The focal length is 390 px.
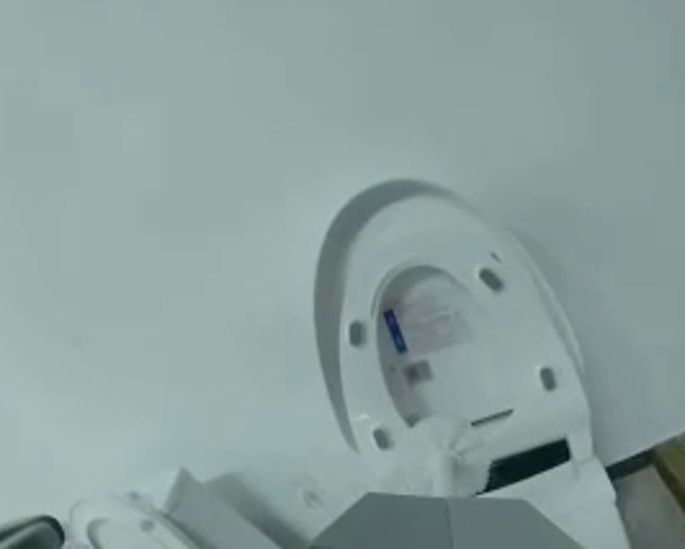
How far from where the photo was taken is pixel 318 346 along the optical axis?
0.638 meters

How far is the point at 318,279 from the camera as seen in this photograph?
0.641 m

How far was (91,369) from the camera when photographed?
2.880 ft

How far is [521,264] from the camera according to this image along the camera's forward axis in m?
0.556

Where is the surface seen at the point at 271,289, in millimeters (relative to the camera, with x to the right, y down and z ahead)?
(-134, 27, 770)

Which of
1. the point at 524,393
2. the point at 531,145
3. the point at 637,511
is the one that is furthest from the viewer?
the point at 637,511

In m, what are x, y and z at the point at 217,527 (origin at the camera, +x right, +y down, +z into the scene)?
(-0.323, 0.557, 0.796)

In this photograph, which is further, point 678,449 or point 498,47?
point 678,449

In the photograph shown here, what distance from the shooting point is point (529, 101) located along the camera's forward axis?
2.014 feet

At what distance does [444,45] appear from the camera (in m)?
0.606

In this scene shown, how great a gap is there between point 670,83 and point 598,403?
28.56 inches

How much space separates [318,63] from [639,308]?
2.559 feet

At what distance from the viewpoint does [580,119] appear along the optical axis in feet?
1.992

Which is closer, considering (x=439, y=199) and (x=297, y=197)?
(x=439, y=199)

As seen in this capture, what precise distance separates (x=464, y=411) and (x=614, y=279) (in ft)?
1.374

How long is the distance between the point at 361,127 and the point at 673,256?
0.667 m

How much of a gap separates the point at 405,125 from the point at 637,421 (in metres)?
0.913

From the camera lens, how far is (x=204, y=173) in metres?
0.718

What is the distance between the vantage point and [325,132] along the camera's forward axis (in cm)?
67.3

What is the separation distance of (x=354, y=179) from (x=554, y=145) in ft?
1.148

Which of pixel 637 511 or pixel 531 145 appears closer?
pixel 531 145

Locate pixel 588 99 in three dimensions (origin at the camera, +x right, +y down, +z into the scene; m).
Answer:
(0.396, -0.329, 0.594)

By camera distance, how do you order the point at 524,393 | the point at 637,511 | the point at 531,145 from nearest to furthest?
the point at 524,393, the point at 531,145, the point at 637,511
